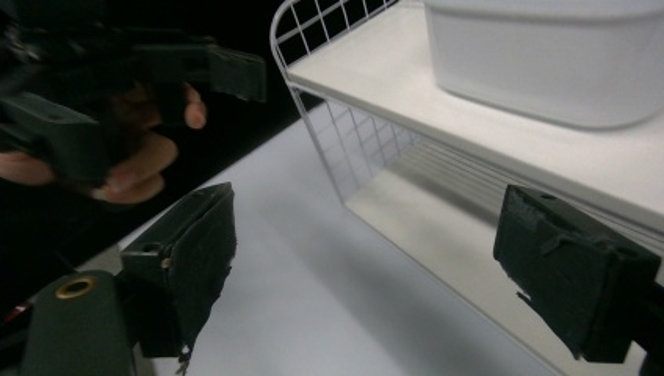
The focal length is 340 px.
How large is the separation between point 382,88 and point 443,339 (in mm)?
223

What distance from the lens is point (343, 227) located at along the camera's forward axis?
424 mm

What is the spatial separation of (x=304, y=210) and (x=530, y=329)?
28.8 centimetres

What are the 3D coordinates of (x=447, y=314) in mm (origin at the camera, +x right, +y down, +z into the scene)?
(108, 118, 315)

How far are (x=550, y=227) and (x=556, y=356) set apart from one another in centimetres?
25.2

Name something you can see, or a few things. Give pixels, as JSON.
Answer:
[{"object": "container", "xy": [550, 54]}, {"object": "rack", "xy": [313, 102]}]

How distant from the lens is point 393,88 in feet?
0.79

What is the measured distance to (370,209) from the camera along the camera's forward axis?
41.4cm

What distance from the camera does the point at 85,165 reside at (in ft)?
0.38

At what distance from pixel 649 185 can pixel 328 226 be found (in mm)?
329

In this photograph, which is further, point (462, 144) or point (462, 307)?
point (462, 307)

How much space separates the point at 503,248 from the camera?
3.50 inches

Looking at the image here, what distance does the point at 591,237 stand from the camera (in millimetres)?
66

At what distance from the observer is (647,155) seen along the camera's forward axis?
0.14 m

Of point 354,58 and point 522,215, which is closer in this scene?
point 522,215

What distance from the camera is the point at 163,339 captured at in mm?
65

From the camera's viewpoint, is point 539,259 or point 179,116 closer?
point 539,259

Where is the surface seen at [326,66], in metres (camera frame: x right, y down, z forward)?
(-0.004, -0.104, 0.294)
